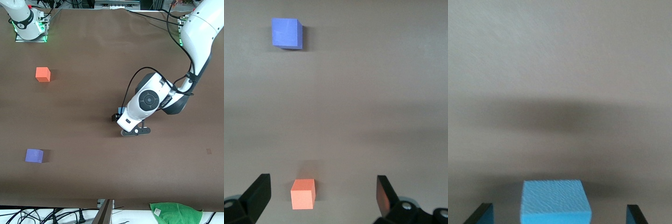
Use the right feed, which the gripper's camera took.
Reaching the blue block at <556, 220> means the fingers travel 0.5 cm to the left, 1.9 cm down and 1.9 cm forward.
